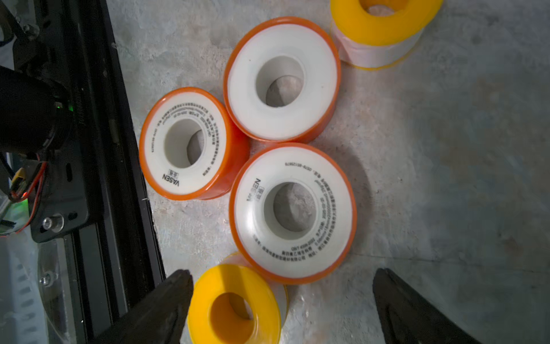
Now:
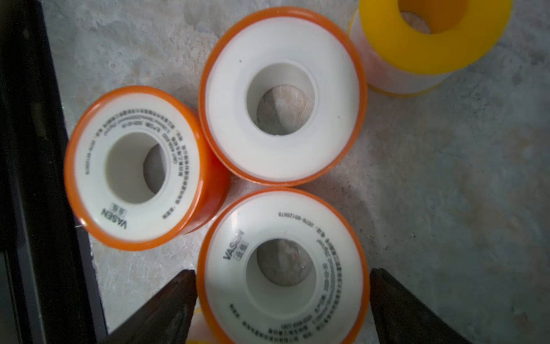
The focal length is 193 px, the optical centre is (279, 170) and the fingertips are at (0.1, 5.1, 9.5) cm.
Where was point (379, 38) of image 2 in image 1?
[347, 26]
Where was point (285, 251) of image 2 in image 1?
[295, 203]
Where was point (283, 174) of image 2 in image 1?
[285, 134]
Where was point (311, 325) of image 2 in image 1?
[314, 246]
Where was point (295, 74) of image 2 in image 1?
[290, 65]
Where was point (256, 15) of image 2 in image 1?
[258, 27]
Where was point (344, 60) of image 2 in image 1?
[322, 46]
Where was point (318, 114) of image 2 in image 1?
[307, 87]
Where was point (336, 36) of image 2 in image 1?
[315, 30]
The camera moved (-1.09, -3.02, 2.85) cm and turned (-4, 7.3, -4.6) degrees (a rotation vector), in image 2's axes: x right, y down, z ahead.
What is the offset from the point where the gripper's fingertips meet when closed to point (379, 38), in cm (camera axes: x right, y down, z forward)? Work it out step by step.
In image 1: (347, 26)
Lens distortion: small
With the camera's turn undone = (347, 26) rotated by (4, -7.3, 4.6) degrees = (335, 16)
Shift in x = 335 - 379 = -44 px
Pixels from centre = 335 - 279 = 56 px
Depth = (focal length × move right - pixels from centre × move ahead) / shift = (193 × (-1.09) - 56 × 2.85) / (-44) = (-210.37 - 159.6) / (-44) = -369.97 / (-44) = 8.4 cm
Right of the camera ≈ 4.4 cm
Down from the camera ≈ -5.3 cm
Offset = (right, down, depth) - fingertips = (4.4, -5.3, 8.4) - (0.1, 5.1, 9.5) = (4.3, -10.4, -1.1) cm
Between the fingers? no
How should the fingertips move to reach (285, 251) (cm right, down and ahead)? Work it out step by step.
In image 1: (295, 203)
Lens distortion: small
With the camera's turn undone = (295, 203) rotated by (4, -7.3, 4.6) degrees = (268, 189)
Shift in y = 189 - 251 = -62 px
Pixels from centre = 189 - 170 = 19 px
Depth = (focal length × move down - pixels from centre × move ahead) / shift = (193 × (-3.02) - 19 × 2.85) / (-62) = (-582.86 - 54.15) / (-62) = -637.01 / (-62) = 10.3 cm
Right of the camera ≈ 0.3 cm
Down from the camera ≈ 4.1 cm
Offset = (right, down, depth) - fingertips = (0.3, 4.1, 10.3) - (0.1, 5.1, 9.5) = (0.2, -1.0, 0.8) cm
Between the fingers? maybe
